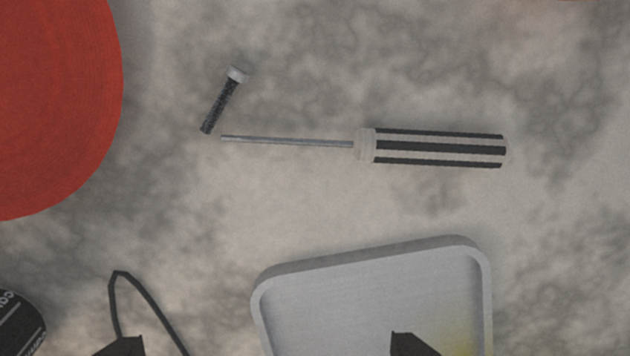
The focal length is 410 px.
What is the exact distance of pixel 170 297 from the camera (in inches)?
9.75

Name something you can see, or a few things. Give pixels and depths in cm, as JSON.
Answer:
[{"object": "tray", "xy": [378, 300], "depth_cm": 24.9}, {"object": "screwdriver", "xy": [410, 147], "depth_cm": 19.6}, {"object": "bolt", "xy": [223, 96], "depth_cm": 19.4}]

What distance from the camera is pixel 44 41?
186 mm

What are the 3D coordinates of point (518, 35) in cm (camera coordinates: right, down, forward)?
(9.6, -6.7, 19.4)

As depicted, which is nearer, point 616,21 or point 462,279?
point 616,21

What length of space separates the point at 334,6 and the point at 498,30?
3.06 inches

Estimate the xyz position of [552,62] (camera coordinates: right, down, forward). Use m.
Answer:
(0.115, -0.056, 0.199)

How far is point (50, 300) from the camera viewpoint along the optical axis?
0.808 feet

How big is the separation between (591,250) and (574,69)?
11.1 centimetres

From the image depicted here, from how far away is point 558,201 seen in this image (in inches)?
9.02

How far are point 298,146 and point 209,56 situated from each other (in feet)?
0.200

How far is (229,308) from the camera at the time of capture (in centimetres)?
25.2

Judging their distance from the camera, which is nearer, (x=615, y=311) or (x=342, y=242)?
(x=342, y=242)

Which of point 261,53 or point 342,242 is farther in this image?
point 342,242

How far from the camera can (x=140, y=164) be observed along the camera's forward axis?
8.43 inches

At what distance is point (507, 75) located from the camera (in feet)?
0.660

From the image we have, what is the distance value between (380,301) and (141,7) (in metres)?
0.203

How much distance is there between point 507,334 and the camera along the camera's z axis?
10.48 inches
